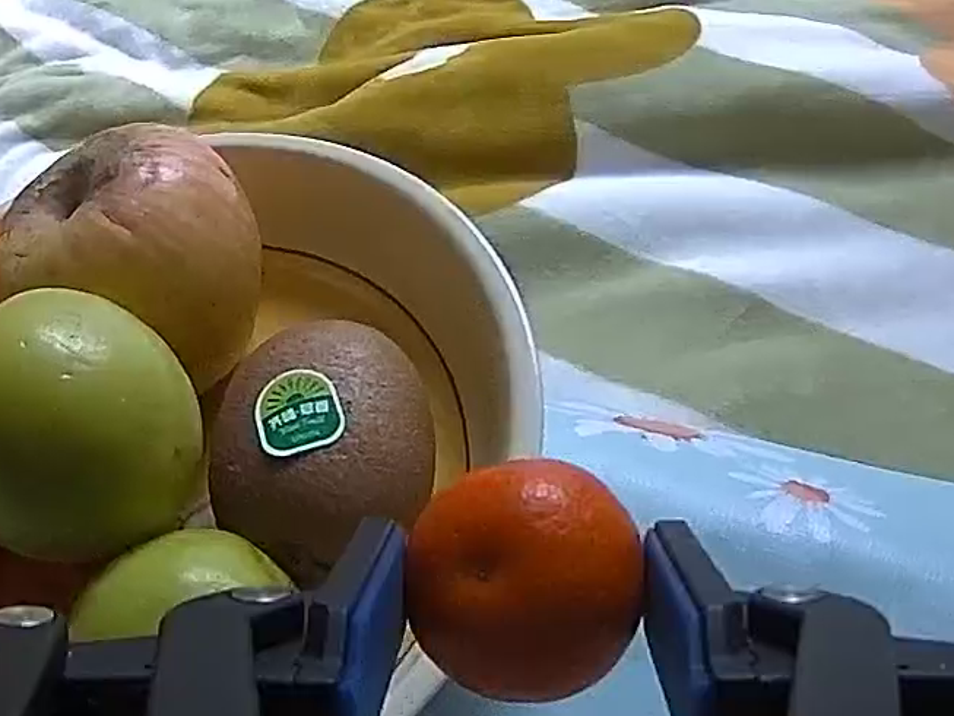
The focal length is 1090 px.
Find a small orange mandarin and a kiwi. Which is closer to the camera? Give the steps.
Small orange mandarin: at (522, 576), depth ≈ 12.8 cm
Kiwi: at (323, 446), depth ≈ 22.0 cm
Comparison: 12.8 < 22.0
Closer to the camera: small orange mandarin
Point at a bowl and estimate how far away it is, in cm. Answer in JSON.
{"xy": [495, 279], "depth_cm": 24.9}
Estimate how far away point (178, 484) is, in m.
0.201
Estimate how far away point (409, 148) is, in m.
0.597
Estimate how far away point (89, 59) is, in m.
0.739
